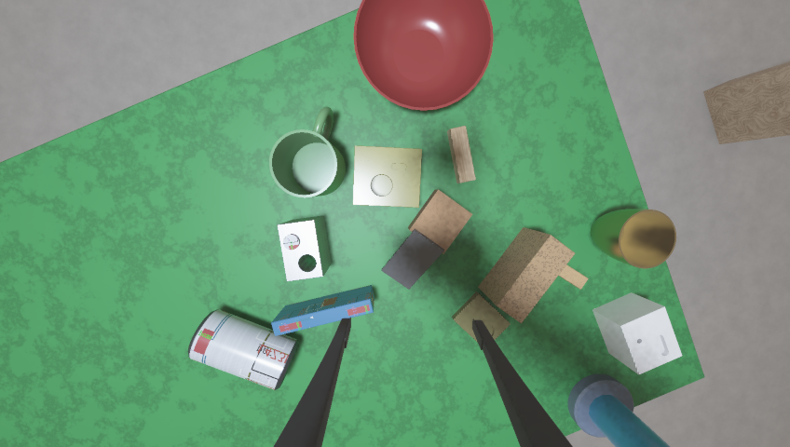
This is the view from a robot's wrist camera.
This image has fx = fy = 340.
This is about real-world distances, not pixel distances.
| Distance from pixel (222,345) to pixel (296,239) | 16.5 cm |
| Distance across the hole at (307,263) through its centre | 2.2 cm |
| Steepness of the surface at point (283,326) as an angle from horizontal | 1° |
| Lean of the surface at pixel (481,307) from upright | 90° |
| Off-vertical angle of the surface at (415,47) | 90° |
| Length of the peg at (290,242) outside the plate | 0.7 cm |
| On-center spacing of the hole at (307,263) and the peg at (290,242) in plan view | 3.2 cm |
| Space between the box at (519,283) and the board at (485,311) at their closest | 0.6 cm |
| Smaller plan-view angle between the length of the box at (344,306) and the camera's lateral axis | 13° |
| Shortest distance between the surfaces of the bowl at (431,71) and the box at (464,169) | 3.4 cm |
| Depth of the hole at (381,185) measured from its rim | 2.1 cm |
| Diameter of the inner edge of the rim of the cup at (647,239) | 6.8 cm |
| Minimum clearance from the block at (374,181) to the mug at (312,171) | 1.3 cm |
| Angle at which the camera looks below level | 84° |
